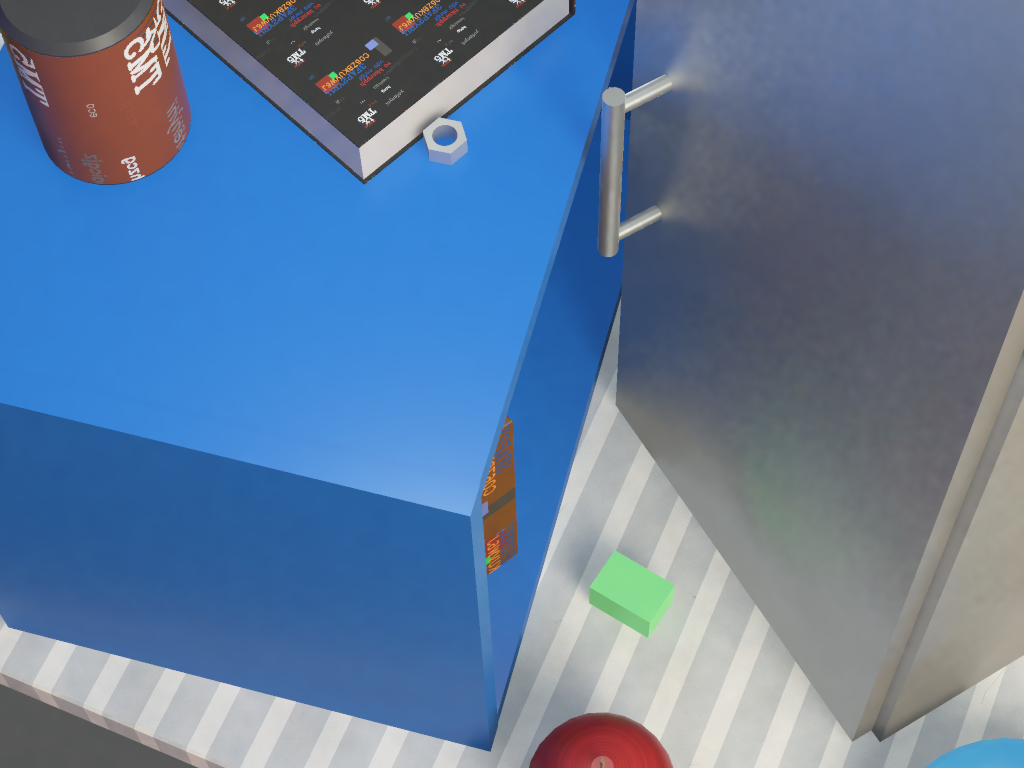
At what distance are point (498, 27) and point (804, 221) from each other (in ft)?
0.651

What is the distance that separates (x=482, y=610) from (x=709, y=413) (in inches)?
7.73

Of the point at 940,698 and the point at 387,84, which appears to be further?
the point at 940,698

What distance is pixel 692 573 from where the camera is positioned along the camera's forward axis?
1272 millimetres

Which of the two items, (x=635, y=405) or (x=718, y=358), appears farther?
(x=635, y=405)

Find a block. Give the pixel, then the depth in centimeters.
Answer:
(631,594), 123.9 centimeters

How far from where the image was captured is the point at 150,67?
3.157ft

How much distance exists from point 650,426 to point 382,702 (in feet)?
0.774

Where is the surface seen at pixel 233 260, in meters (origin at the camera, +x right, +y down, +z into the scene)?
(-0.132, -0.059, 1.001)

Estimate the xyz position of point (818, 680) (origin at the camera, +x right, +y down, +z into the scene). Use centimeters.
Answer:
(17.7, 17.2, 121.8)

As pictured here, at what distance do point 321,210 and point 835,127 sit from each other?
0.278 metres

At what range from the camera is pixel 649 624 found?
1233 millimetres

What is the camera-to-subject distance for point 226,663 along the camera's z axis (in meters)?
1.210

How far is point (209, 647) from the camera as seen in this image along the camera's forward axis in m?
1.193

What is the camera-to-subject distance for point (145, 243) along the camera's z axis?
3.301ft

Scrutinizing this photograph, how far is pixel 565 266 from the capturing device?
135.7 cm

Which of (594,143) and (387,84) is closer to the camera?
(387,84)

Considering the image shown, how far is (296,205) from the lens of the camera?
1015 mm
